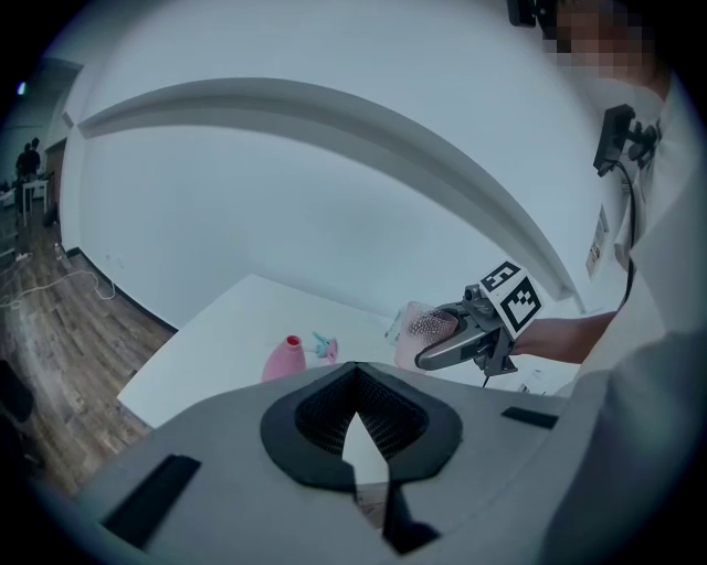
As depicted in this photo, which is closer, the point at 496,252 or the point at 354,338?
the point at 354,338

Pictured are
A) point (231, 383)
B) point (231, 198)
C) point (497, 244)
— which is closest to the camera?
point (231, 383)

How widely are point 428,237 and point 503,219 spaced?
0.453 metres

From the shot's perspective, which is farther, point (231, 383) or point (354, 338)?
point (354, 338)

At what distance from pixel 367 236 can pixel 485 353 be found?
0.578 m

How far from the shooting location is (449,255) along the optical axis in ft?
2.354

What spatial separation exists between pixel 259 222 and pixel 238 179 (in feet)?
0.709

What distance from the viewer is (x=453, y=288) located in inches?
30.72

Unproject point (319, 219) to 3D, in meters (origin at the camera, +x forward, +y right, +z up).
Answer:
(0.638, -0.146, 0.256)

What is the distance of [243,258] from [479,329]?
0.854 meters

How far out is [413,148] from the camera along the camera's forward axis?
0.543 metres

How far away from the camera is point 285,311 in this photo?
0.535 meters

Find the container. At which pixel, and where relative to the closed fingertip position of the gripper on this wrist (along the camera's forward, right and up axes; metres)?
(286,359), offset (0.138, -0.121, -0.072)

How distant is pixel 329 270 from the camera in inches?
28.32

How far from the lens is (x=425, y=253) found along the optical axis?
2.328 feet

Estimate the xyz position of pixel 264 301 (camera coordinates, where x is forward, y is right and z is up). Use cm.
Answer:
(53.2, -31.6, -6.6)

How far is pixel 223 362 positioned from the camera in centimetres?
28.8

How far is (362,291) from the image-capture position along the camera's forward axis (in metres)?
0.762
